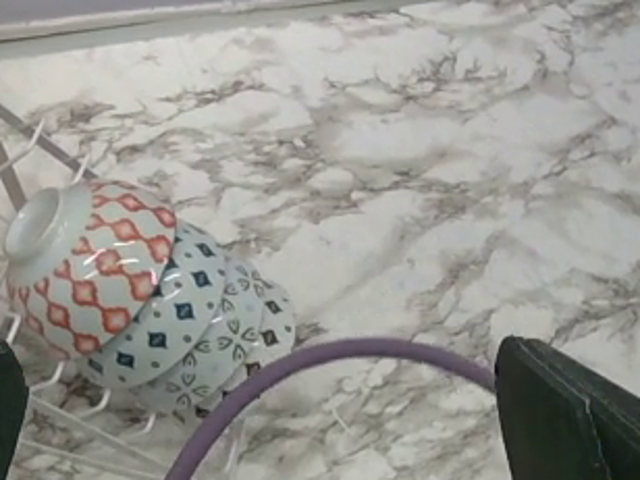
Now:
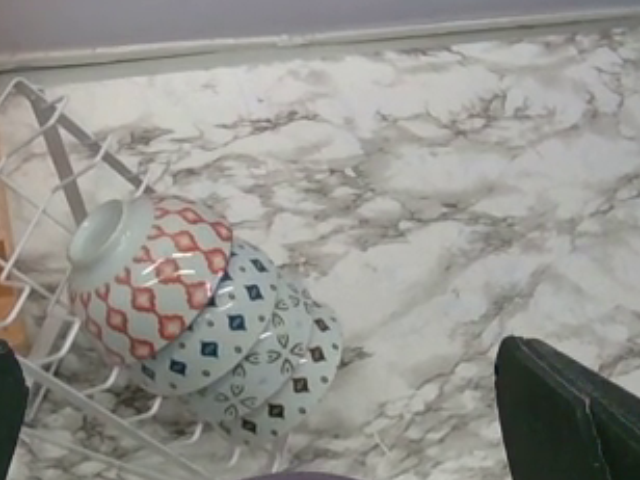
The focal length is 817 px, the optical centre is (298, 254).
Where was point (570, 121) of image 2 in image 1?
[521, 82]
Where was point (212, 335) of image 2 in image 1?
[160, 326]
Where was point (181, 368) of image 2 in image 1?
[129, 361]
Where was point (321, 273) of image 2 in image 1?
[273, 248]
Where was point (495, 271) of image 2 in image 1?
[449, 238]
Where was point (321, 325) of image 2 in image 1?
[272, 307]
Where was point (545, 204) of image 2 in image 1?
[498, 168]
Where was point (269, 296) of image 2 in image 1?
[217, 281]
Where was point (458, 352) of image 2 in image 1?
[414, 322]
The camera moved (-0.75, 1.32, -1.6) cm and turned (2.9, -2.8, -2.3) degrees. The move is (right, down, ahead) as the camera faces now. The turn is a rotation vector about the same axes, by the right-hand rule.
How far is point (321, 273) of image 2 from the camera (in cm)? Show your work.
In image 1: (273, 248)
Lens distortion: small
Corrected for the turn = (273, 248) rotated by (-2.9, 2.8, 2.3) degrees = (312, 289)
Parallax in y = 289 − 273 = 16 px
Pixels from centre = 289 − 254 = 35 px
Depth = (focal length × move down − pixels from centre × move ahead) / parallax = (817 × 1.32 − 35 × (-1.6)) / 16 = (1078.44 − (-56)) / 16 = 1134.44 / 16 = 70.9 cm
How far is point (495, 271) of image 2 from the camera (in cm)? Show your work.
In image 1: (449, 238)
Lens distortion: small
Corrected for the turn = (449, 238) rotated by (-2.9, 2.8, 2.3) degrees = (490, 286)
Parallax in y = 286 − 271 = 15 px
Pixels from centre = 286 − 254 = 32 px
Depth = (focal length × move down − pixels from centre × move ahead) / parallax = (817 × 1.32 − 32 × (-1.6)) / 15 = (1078.44 − (-51.2)) / 15 = 1129.64 / 15 = 75.3 cm
